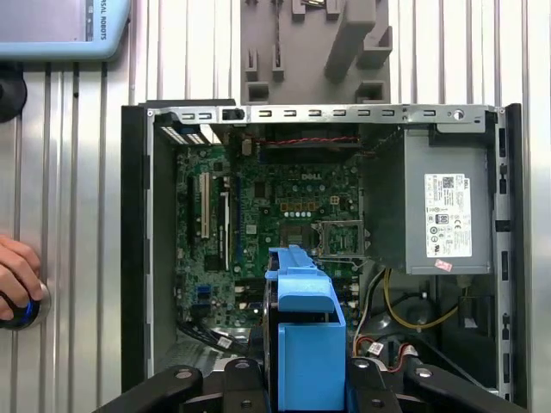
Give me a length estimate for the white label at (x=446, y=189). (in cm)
roughly 7.7 centimetres
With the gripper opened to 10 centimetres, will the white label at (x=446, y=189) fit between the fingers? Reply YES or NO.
YES
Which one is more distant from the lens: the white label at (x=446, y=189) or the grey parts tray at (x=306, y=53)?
the grey parts tray
